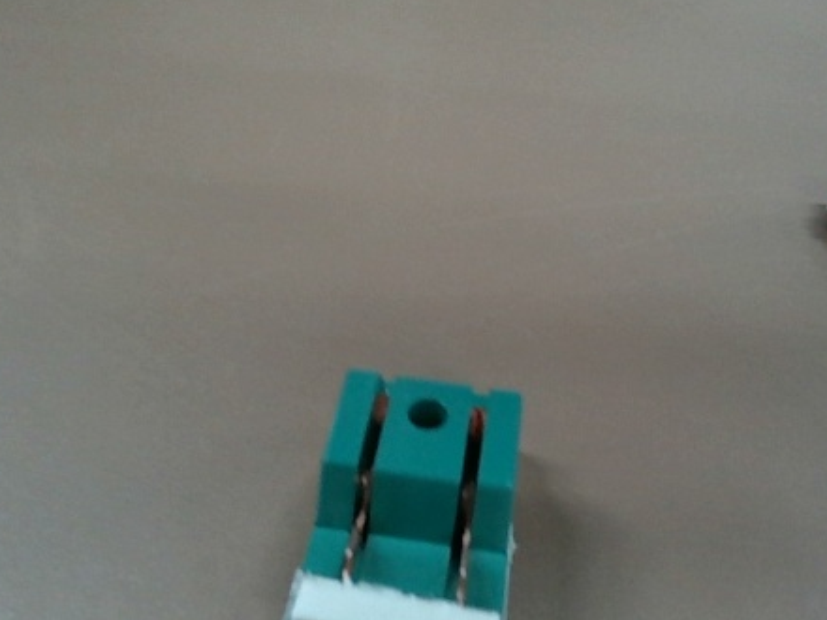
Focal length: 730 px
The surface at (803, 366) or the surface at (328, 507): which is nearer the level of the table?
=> surface at (803, 366)
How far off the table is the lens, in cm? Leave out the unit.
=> 17.1
